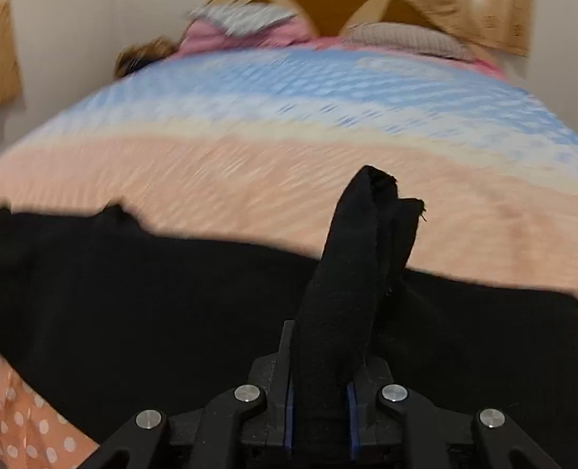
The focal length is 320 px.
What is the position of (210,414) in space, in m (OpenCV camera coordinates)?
(-0.019, 0.042, 0.066)

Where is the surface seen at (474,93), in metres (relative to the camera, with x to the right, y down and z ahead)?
(0.459, -0.364, 0.664)

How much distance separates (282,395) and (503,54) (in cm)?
191.1

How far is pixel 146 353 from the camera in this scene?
0.160 meters

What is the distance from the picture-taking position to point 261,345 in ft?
0.529

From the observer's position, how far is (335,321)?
9.5 cm

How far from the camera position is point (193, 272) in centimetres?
20.8

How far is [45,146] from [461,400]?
0.757 meters

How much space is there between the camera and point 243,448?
0.197 ft

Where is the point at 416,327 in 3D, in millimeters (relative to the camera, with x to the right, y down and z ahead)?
(65, 48, 153)

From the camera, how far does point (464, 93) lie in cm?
64.1

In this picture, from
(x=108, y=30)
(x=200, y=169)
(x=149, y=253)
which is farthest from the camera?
(x=108, y=30)

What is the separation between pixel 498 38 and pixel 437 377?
1.787m

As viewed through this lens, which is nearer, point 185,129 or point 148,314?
point 148,314

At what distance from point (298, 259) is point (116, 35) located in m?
2.258

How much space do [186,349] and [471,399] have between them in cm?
14.8

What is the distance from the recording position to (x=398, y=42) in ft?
3.805

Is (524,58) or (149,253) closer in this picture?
(149,253)

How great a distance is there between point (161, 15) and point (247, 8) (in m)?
0.784

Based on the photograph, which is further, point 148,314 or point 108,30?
point 108,30

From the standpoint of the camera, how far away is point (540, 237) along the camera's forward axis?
21.4 centimetres

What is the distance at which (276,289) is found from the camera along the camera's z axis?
7.50 inches

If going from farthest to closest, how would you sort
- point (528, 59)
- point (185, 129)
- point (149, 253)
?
point (528, 59) → point (185, 129) → point (149, 253)
